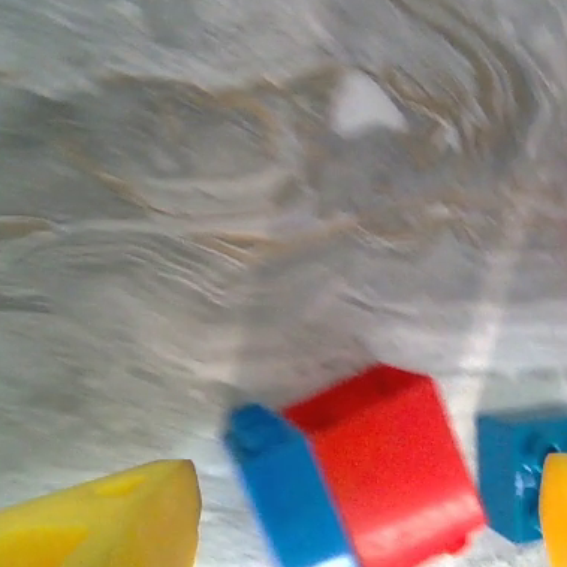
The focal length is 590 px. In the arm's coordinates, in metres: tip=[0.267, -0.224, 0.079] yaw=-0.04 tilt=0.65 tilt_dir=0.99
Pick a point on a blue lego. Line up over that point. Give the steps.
Blue lego: at (293, 506)
Where the gripper would land: (310, 449)
Offset right in the image ≈ -0.004 m
Offset up in the image ≈ -0.011 m
Image right, in the arm's axes = (cos(yaw), sin(yaw)) = (cos(-0.04), sin(-0.04)) = (0.999, -0.040)
Image up, in the arm's axes = (-sin(yaw), cos(yaw)) = (0.040, 0.999)
Move = offset right * image right + offset up * image up = -0.004 * (0.999, -0.040) + (-0.011) * (0.040, 0.999) = (-0.004, -0.011) m
Goal = tip + move = (0.267, -0.224) + (-0.004, -0.011) = (0.263, -0.235) m
Length of the move = sqrt((-0.004)^2 + (-0.011)^2) = 0.012 m
Lined up to begin with (within 0.02 m)? 0.012 < 0.02, so yes
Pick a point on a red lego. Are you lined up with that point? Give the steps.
Red lego: at (376, 428)
Where the gripper would land: (310, 449)
Offset right in the image ≈ 0.015 m
Offset up in the image ≈ 0.004 m
Image right, in the arm's axes = (cos(yaw), sin(yaw)) = (cos(-0.04), sin(-0.04)) = (0.999, -0.040)
Image up, in the arm's axes = (-sin(yaw), cos(yaw)) = (0.040, 0.999)
Move = offset right * image right + offset up * image up = 0.015 * (0.999, -0.040) + 0.004 * (0.040, 0.999) = (0.015, 0.003) m
Goal = tip + move = (0.267, -0.224) + (0.015, 0.003) = (0.282, -0.221) m
Length of the move = sqrt(0.015^2 + 0.003^2) = 0.015 m
Lined up (within 0.02 m)? 0.015 < 0.02, so yes
